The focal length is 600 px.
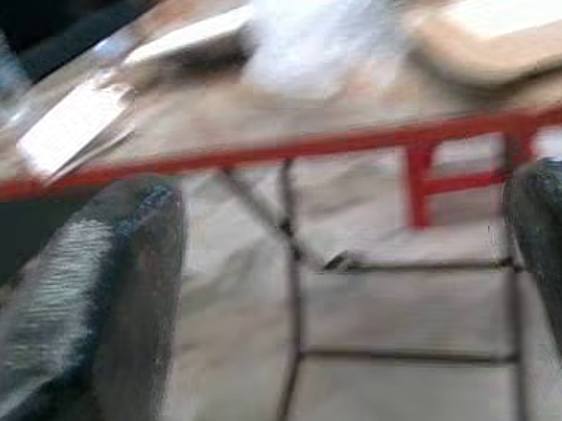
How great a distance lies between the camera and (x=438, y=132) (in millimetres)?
411

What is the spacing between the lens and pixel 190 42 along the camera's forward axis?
61.9cm

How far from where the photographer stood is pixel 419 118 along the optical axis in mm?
415

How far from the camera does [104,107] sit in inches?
24.53

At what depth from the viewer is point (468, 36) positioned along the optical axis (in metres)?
0.443

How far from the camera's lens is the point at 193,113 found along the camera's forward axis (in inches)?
22.17

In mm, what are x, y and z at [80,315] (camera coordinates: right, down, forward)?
(-20, 11, 60)

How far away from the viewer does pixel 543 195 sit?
3.37 inches

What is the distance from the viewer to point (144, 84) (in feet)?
2.293

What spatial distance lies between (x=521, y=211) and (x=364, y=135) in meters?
0.340

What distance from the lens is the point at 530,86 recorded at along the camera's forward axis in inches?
15.73

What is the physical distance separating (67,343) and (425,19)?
0.485 m

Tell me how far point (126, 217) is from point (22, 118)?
2.573 feet

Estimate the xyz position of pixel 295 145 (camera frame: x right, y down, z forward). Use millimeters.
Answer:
(11, -48, 450)

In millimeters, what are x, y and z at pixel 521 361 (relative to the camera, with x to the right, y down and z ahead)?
(345, 217, 827)

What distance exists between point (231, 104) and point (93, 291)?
49.7 centimetres
